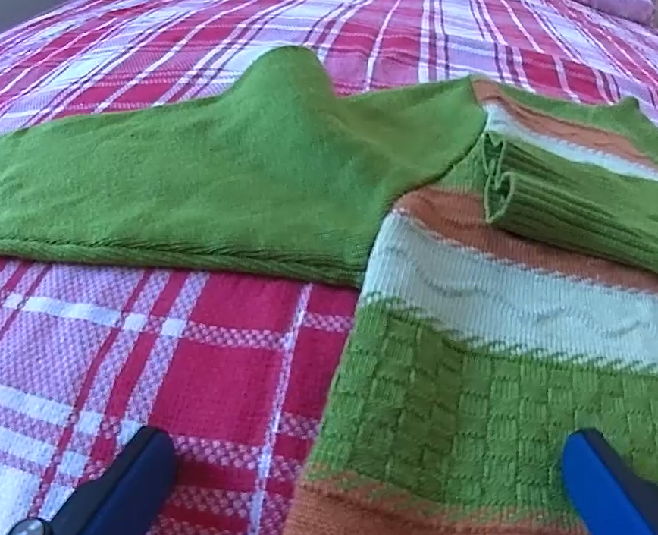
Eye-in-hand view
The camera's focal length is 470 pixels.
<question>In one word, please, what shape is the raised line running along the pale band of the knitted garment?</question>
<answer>Wavy</answer>
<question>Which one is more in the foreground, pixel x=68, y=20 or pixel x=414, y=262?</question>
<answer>pixel x=414, y=262</answer>
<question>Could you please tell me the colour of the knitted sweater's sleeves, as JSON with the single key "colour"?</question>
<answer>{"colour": "green"}</answer>
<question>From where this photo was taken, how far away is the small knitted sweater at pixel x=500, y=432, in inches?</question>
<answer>4.3 inches</answer>
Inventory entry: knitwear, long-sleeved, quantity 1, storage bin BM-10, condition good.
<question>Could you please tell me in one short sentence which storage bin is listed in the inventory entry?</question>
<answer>The storage bin listed is BM-10.</answer>
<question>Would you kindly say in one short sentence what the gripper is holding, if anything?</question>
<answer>The gripper isn't holding anything.</answer>
